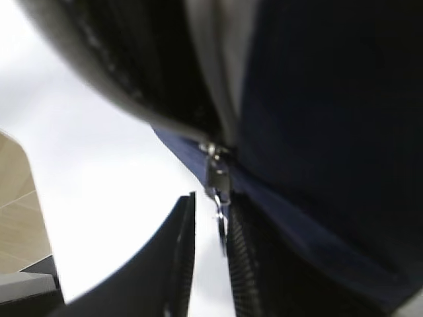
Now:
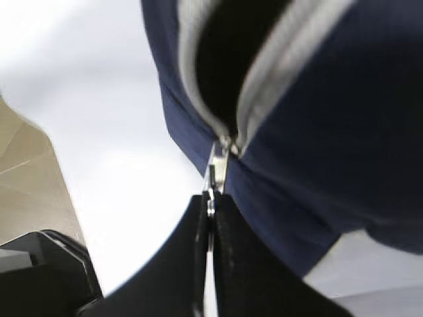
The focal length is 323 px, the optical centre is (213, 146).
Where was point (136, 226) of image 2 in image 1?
[126, 259]
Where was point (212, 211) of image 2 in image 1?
moved
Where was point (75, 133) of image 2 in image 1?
[55, 146]
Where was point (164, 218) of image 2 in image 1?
hidden
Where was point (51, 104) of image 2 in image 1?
[31, 114]
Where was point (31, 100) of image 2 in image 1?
[9, 111]
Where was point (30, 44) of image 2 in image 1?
[12, 50]
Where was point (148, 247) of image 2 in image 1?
hidden
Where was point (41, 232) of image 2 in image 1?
hidden
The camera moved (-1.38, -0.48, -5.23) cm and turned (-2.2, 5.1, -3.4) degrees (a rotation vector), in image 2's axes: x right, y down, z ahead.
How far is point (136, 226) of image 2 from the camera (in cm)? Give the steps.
Match in image 1: (126, 259)
Lens distortion: small
Corrected for the turn = (126, 259) rotated by (2.2, -5.1, 3.4) degrees = (89, 242)
Disparity in x = 89 - 136 = -47 px
Pixels from centre = 89 - 213 = -124 px
Depth = (focal length * move right - pixels from centre * move ahead) / disparity = (323 * (-1.38) - (-124) * (-5.23)) / (-47) = (-445.74 - 648.52) / (-47) = -1094.26 / (-47) = 23.3 cm
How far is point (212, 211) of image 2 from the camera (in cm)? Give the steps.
Match in image 1: it moved, so can't triangulate
Depth: about 10.1 cm
